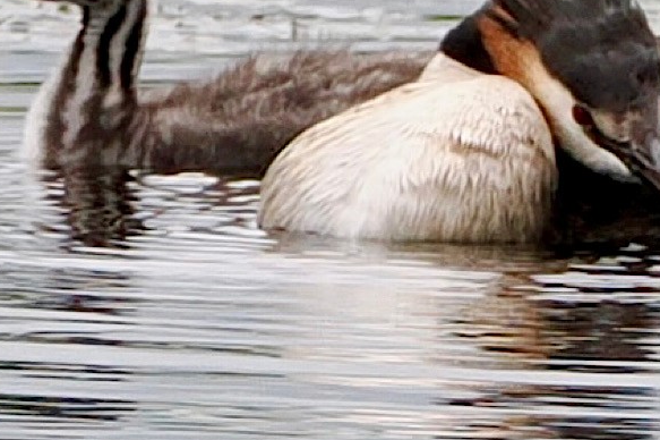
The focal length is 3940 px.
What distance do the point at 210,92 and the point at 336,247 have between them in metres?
2.23

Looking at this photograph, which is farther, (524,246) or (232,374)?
(524,246)

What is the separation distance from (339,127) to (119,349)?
1831 mm

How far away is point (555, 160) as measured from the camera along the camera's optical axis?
8815 mm

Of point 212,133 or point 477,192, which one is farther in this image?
point 212,133

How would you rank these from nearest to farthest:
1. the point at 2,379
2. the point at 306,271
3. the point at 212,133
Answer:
the point at 2,379, the point at 306,271, the point at 212,133

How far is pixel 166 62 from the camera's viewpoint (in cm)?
1211

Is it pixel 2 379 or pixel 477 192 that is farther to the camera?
pixel 477 192

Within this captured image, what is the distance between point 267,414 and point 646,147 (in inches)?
86.0

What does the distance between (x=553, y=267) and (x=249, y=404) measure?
5.93ft

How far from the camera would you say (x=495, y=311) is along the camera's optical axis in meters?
7.73

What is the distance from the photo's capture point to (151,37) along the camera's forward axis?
40.9 feet

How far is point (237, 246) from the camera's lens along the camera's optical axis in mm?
8611

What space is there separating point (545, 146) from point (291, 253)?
659mm

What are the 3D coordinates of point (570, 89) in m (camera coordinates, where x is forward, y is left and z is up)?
(8.74, -0.53, 0.29)

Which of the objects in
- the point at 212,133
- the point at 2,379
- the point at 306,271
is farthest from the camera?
the point at 212,133

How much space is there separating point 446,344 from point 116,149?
3.49 m

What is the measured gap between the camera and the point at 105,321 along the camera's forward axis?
7.51 metres

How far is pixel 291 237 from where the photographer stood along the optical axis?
28.6 feet

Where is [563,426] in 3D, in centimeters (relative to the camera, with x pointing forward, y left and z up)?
(653, -39, -34)

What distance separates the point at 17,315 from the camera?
7.58 metres

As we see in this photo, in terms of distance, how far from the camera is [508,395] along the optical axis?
6.79 m

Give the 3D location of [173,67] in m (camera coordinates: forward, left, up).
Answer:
(12.03, 0.48, 0.47)
